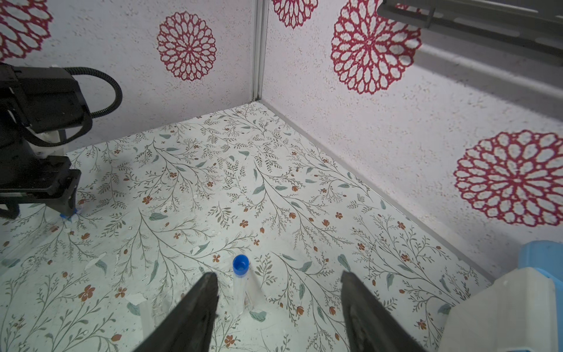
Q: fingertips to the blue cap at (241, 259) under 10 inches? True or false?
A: True
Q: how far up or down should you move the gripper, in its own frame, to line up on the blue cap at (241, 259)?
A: 2.9 inches down
